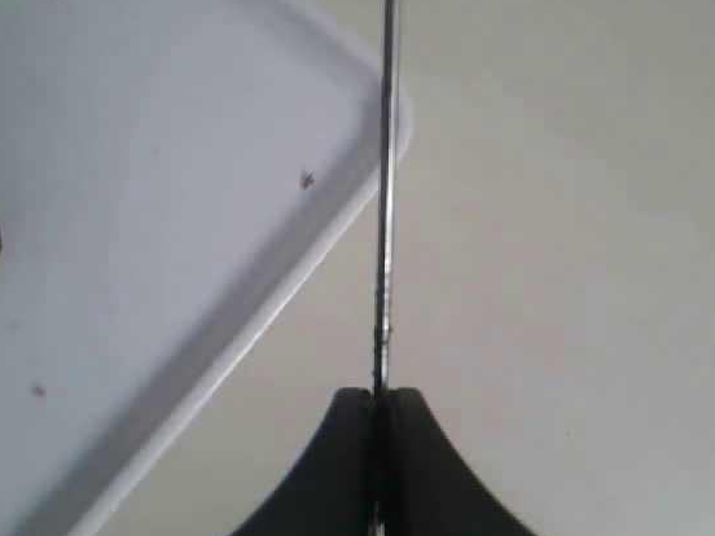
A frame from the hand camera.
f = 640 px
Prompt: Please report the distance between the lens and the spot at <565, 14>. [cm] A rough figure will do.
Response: 27cm

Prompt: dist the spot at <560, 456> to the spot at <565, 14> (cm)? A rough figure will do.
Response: 18cm

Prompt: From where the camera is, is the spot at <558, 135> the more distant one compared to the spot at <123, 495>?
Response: yes

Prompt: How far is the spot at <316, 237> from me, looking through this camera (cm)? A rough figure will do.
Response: 23cm

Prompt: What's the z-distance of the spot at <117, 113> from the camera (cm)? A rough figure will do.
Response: 23cm

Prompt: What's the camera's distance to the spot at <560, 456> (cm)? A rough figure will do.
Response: 24cm

